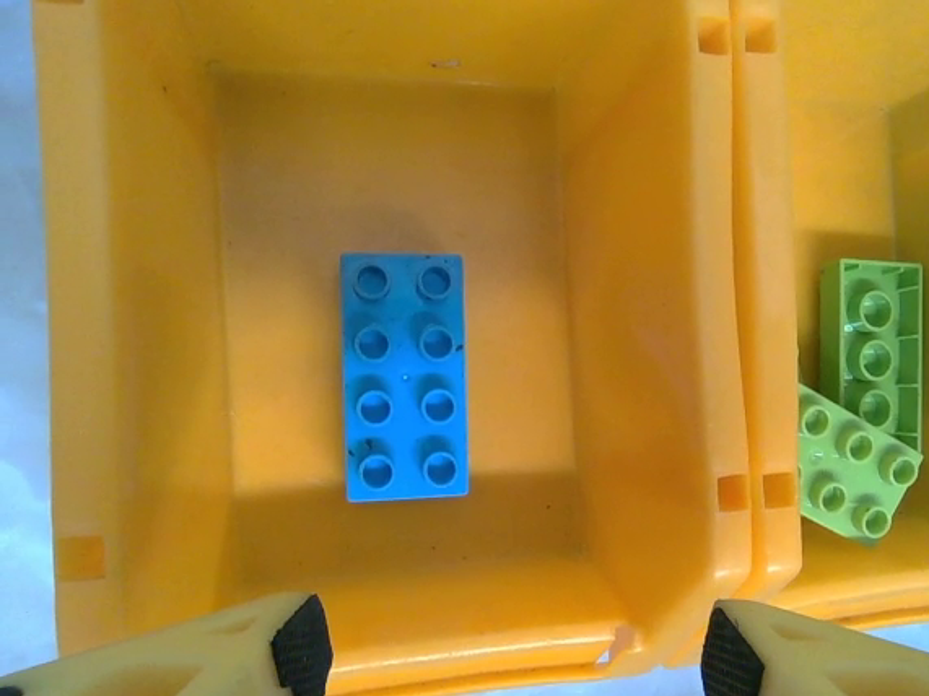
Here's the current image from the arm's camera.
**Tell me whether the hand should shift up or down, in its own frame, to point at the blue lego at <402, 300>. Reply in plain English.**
In the gripper's own frame, pointing straight at the blue lego at <402, 300> requires the gripper to move up.

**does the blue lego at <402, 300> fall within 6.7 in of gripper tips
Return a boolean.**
true

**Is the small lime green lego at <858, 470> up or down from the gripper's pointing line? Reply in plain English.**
To aim directly at the small lime green lego at <858, 470>, the end effector must shift, in its own frame, down.

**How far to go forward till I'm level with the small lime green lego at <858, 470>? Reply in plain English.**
Along the gripper's pointing direction, the small lime green lego at <858, 470> lies ahead of the fingertips by 8.7 cm.

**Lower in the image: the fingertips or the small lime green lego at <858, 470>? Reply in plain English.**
In the image, the fingertips appear lower than the small lime green lego at <858, 470>.

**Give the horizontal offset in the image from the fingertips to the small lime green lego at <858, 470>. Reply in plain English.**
I need to move sideways to line up with the small lime green lego at <858, 470>, and the move is 9.9 cm right.

